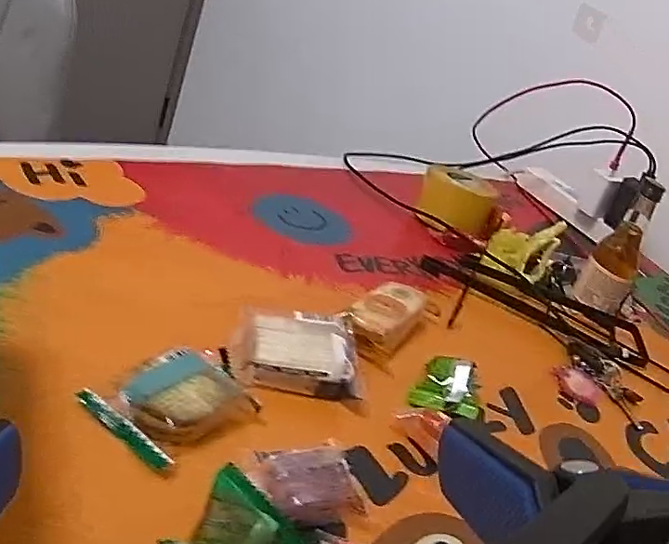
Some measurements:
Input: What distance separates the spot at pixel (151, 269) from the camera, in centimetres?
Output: 47.9 cm
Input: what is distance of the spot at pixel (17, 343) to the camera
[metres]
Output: 0.365 m
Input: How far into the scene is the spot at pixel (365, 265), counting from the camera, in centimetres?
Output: 59.4 cm
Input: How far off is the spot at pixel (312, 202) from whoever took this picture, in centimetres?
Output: 67.5 cm
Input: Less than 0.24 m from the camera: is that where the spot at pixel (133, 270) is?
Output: no
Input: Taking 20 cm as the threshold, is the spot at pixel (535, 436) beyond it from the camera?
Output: yes
